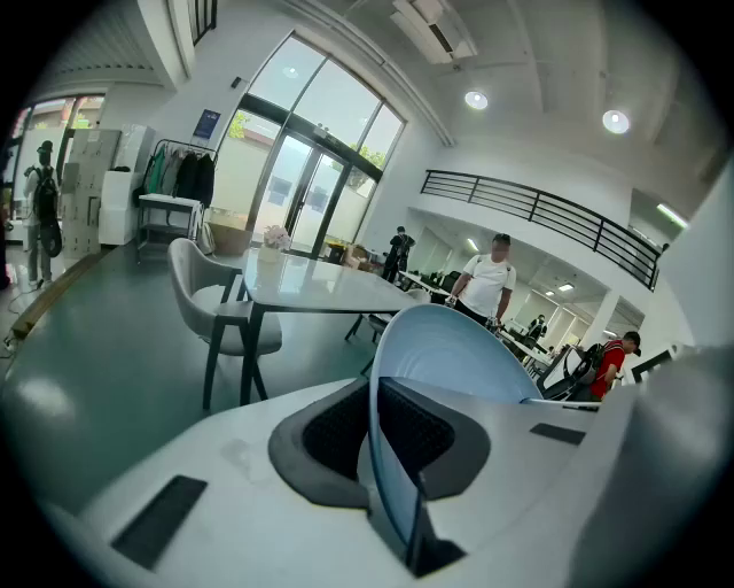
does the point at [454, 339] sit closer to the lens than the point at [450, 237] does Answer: yes
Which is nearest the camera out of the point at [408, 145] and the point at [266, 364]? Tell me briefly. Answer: Should be the point at [266, 364].
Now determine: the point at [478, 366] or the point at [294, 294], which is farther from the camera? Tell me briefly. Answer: Farther: the point at [294, 294]
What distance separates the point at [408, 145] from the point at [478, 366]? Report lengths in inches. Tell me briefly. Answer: Close to 213 inches.
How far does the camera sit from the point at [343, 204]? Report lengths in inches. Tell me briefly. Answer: It's roughly 151 inches from the lens.
